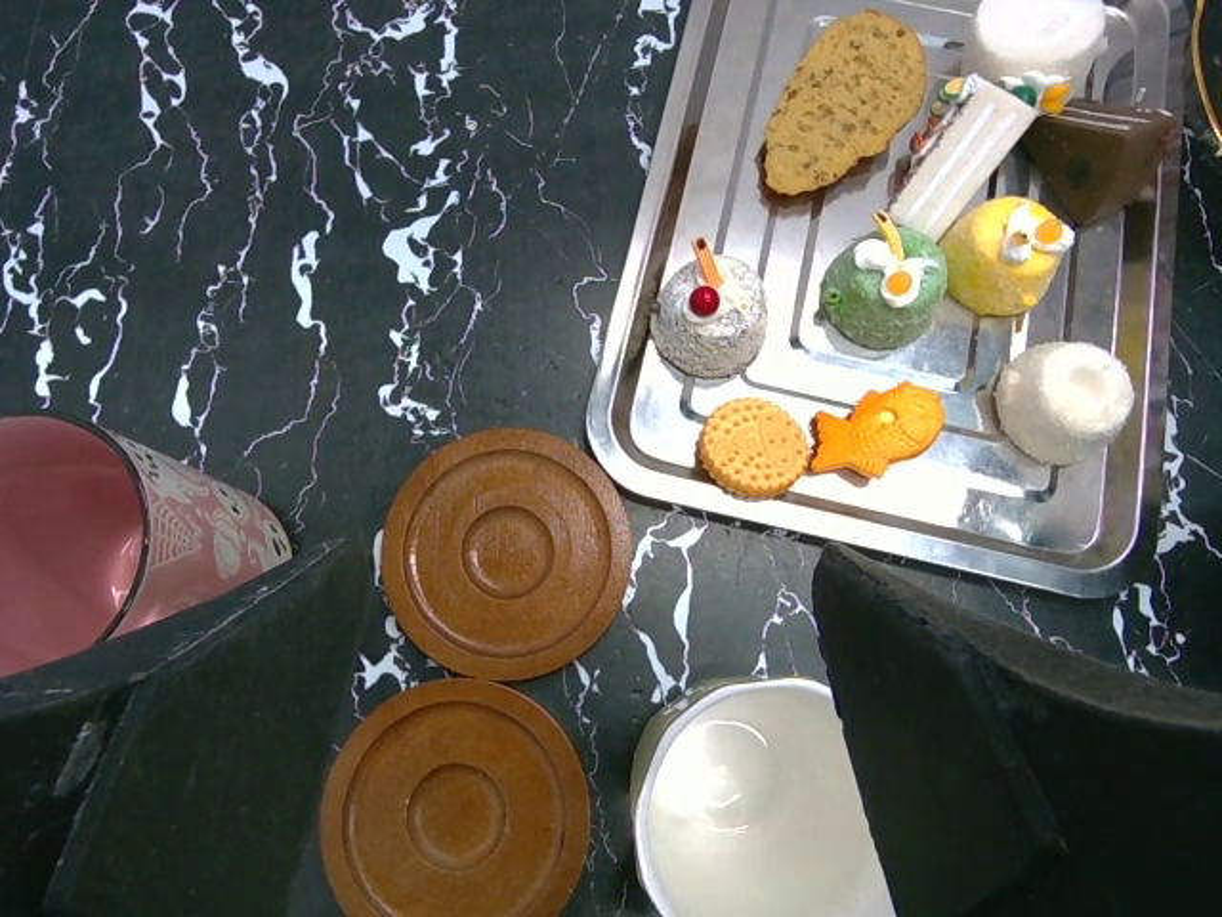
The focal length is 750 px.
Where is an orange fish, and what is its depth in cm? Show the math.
Pixel: (892, 425)
Opposite edges: (813, 459), (942, 406)
Span in the image = √((942 - 813)² + (459 - 406)²) = 139 px
True span ≈ 6.1 cm
Depth = focal length × true span / span in the image = 750 × 6.1 / 139 = 32.9 cm
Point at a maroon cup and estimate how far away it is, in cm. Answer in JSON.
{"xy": [121, 535], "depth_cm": 32.1}
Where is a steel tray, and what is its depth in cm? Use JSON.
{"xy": [974, 507], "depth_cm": 33.9}
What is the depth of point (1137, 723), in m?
0.062
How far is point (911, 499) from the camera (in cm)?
34.0
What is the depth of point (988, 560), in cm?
32.5
